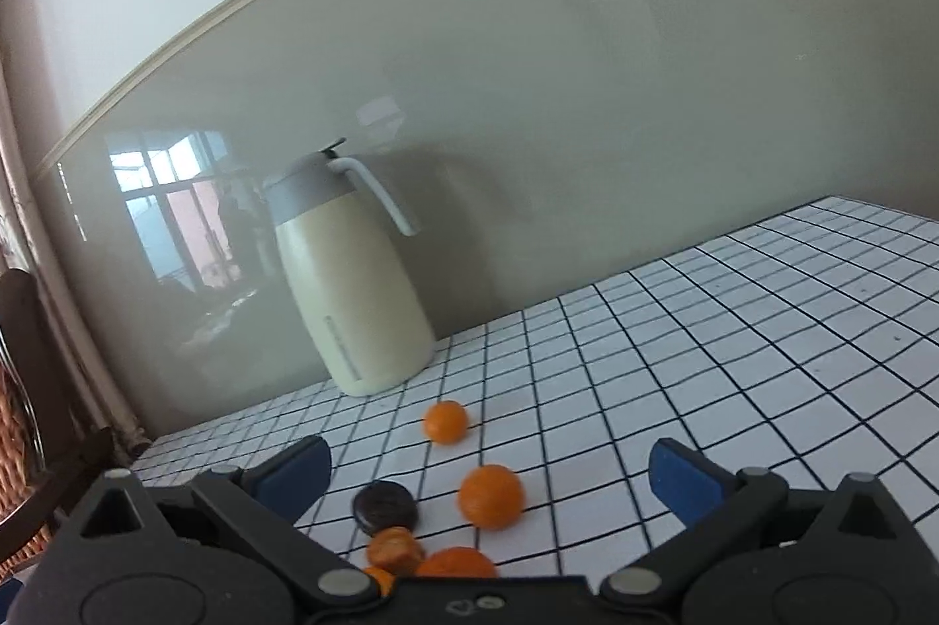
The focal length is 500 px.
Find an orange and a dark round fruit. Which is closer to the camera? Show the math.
Orange: pixel (490, 492), depth ~ 26.9 cm
Dark round fruit: pixel (383, 504), depth ~ 30.0 cm
Comparison: 26.9 < 30.0
Closer to the camera: orange
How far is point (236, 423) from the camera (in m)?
0.63
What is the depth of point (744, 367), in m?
0.33
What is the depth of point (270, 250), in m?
0.64
